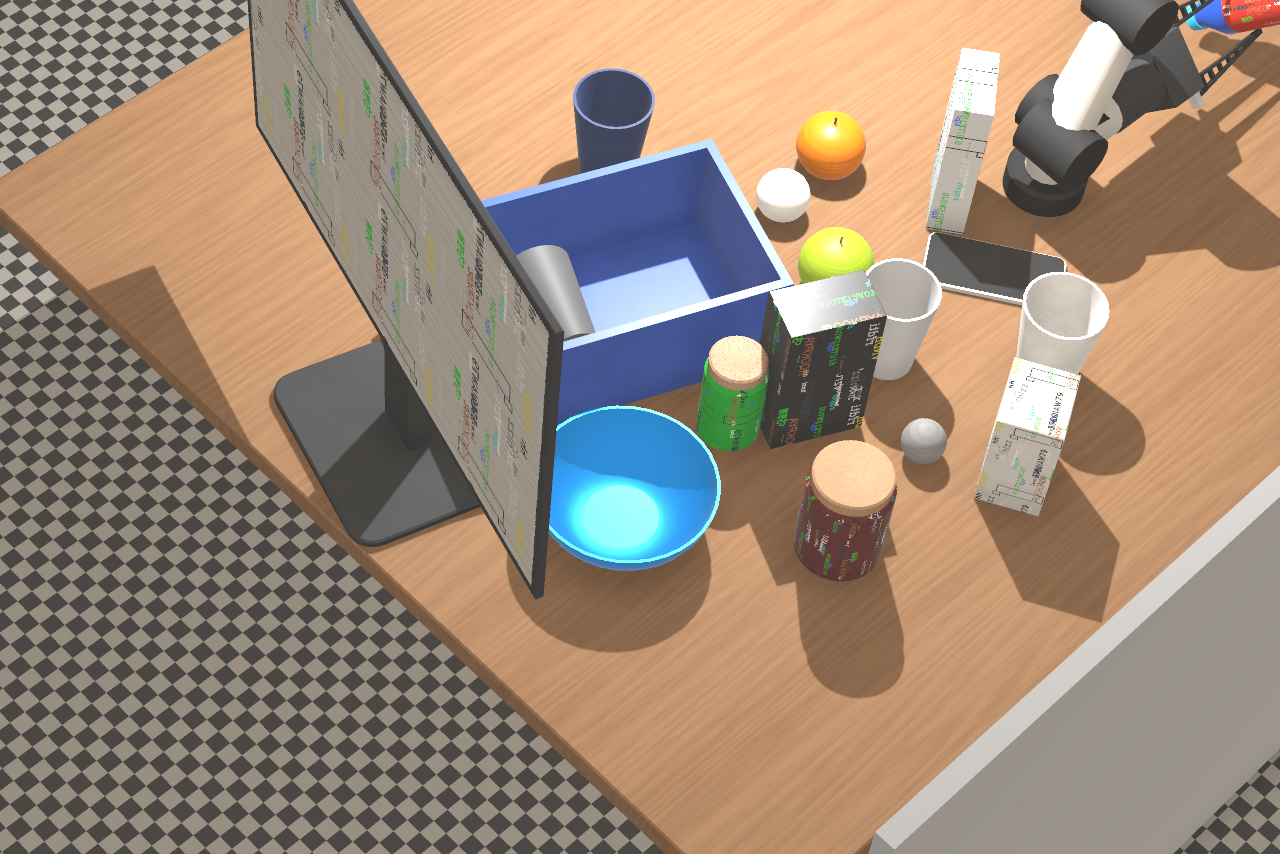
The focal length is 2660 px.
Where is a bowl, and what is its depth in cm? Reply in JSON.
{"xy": [630, 488], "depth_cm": 256.9}
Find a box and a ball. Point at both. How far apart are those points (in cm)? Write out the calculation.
Box: at (963, 140), depth: about 268.1 cm
Ball: at (783, 195), depth: about 274.4 cm
Difference in the image plane: about 18.5 cm
Depth difference = 274.4 - 268.1 = 6.3 cm
Straight-line distance = sqrt(difference in the image plane^2 + depth difference^2) = sqrt(18.5^2 + 6.3^2) = 19.5 cm
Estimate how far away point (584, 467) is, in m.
2.568
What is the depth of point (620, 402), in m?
2.627
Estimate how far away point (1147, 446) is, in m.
2.649
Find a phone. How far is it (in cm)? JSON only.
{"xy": [986, 267], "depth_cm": 276.0}
